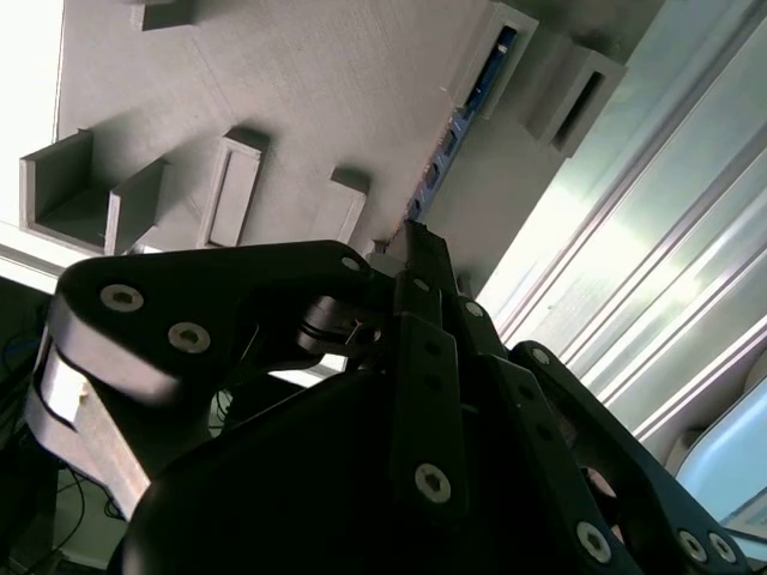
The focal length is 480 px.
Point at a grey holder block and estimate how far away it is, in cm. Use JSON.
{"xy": [243, 146], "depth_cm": 19.5}
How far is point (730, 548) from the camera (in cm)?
8.2
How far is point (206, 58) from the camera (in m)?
0.187
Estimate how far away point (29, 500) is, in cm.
170.4
